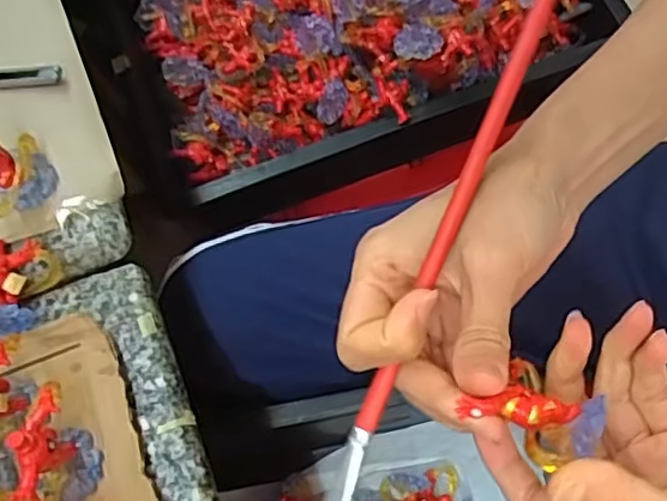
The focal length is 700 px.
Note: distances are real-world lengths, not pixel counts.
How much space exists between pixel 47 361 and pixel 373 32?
0.372 meters

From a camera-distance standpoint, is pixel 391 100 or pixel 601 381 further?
pixel 391 100

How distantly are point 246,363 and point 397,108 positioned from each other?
0.834 feet

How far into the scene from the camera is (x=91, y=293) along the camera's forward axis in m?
0.405

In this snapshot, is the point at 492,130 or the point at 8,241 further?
the point at 8,241

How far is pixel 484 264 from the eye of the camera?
246 millimetres

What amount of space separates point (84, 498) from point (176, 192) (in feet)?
1.050

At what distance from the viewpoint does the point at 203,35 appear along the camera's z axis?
70.4cm

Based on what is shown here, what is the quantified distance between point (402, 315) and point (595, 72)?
0.477 ft

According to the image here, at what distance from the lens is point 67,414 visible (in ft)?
1.195

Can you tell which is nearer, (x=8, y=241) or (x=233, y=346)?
(x=8, y=241)

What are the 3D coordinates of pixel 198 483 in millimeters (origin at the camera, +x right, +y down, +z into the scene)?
(-62, 113, 350)

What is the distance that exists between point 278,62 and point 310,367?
30.6 centimetres

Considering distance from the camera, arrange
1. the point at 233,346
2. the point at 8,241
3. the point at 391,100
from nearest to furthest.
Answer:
the point at 8,241 < the point at 233,346 < the point at 391,100

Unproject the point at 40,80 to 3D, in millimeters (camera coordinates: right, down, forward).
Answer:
(-172, -102, 458)

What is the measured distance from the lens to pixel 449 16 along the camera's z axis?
585 millimetres

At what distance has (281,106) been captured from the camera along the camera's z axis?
2.151ft

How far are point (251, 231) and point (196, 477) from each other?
0.195 metres

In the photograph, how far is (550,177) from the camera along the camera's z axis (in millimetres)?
267

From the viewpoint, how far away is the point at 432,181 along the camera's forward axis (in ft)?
2.320

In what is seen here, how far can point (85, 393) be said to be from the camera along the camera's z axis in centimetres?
36.7

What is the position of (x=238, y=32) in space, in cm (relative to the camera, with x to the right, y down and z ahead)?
(-8.0, -19.7, 66.1)

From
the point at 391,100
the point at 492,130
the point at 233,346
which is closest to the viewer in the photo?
the point at 492,130
